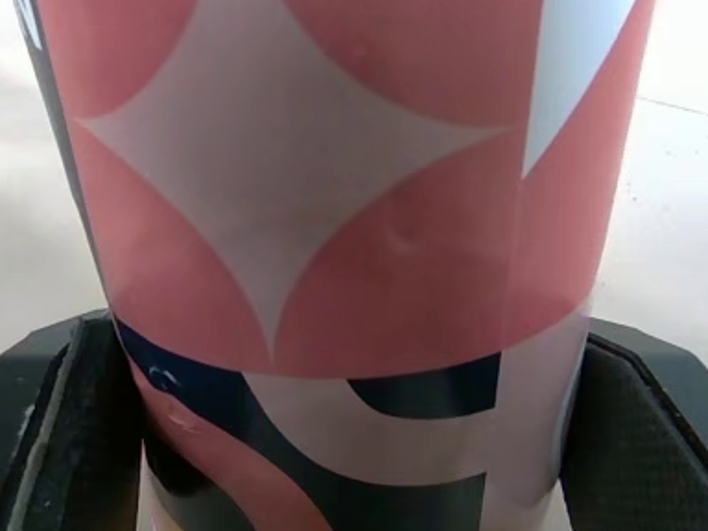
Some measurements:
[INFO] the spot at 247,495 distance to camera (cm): 7
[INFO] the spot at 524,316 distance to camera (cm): 7
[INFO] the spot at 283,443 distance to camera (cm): 7
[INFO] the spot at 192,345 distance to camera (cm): 6
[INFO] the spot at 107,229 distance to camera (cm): 6
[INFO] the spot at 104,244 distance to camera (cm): 7
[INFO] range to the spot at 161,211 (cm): 6
